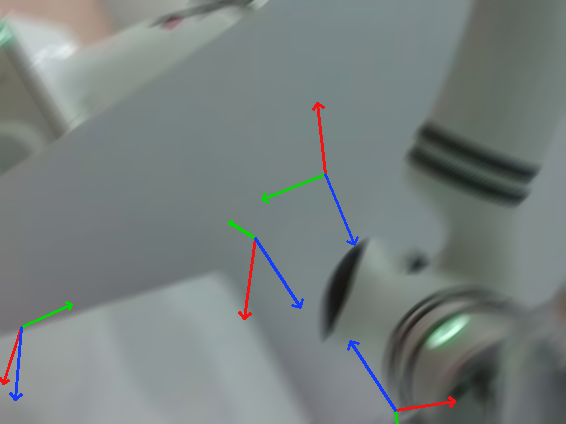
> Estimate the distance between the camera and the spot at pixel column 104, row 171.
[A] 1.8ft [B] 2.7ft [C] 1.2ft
B
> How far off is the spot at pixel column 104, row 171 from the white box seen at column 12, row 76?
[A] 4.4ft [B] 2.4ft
A
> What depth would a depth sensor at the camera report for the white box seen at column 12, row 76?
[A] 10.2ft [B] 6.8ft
B
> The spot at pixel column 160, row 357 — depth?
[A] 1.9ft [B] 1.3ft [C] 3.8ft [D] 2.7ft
A
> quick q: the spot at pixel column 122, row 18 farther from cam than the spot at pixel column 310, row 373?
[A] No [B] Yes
B
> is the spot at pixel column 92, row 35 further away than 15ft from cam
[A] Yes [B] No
B
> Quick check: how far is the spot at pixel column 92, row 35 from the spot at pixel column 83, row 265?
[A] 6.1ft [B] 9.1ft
B
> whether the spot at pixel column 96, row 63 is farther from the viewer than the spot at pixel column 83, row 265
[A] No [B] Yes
B
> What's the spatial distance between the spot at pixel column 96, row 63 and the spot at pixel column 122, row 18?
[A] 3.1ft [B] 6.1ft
B
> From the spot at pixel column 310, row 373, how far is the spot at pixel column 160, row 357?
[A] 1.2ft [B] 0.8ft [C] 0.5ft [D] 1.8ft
B
